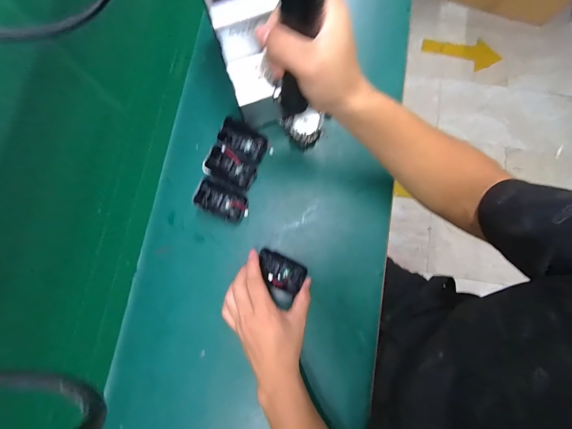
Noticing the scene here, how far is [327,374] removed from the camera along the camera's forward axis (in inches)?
14.43

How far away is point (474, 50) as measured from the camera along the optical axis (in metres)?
1.301

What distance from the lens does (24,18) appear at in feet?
2.047

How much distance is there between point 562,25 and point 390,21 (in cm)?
144.0

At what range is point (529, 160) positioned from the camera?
1.239m

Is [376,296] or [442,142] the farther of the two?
[376,296]

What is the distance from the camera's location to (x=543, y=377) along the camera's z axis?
0.189m

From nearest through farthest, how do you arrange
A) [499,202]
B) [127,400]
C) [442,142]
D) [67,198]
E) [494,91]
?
[499,202]
[442,142]
[127,400]
[67,198]
[494,91]

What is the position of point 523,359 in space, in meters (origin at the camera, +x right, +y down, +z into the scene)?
(0.180, 0.109, 0.209)

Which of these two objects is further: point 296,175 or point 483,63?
point 483,63

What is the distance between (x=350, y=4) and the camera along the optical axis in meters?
0.489

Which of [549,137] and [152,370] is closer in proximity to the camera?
[152,370]

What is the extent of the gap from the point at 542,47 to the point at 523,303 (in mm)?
1638

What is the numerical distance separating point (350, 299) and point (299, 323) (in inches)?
3.48

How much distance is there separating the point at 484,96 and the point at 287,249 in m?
1.359

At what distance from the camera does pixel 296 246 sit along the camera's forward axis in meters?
0.401

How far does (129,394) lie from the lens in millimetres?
364

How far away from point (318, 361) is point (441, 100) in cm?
132.8

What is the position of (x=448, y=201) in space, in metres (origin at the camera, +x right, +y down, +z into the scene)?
(0.192, -0.015, 0.326)

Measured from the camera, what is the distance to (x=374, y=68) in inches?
18.48

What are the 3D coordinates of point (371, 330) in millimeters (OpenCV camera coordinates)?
(118, 159, 378)

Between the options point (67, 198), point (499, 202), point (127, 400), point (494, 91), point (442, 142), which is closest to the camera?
point (499, 202)

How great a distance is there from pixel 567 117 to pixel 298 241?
163.7 cm
